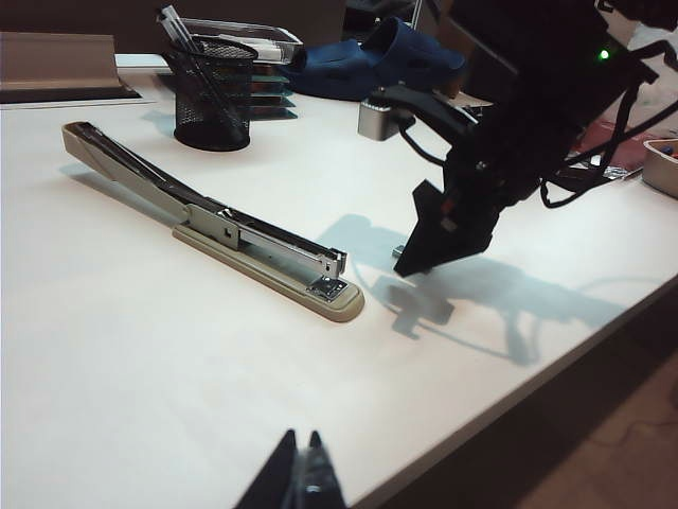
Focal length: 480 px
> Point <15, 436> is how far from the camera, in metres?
0.226 metres.
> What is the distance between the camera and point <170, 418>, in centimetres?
24.9 centimetres.
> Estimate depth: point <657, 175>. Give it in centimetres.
64.9 centimetres.
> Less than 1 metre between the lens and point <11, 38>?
Yes.
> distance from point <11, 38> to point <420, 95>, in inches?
20.7 inches.
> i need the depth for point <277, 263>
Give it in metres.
0.362 metres.
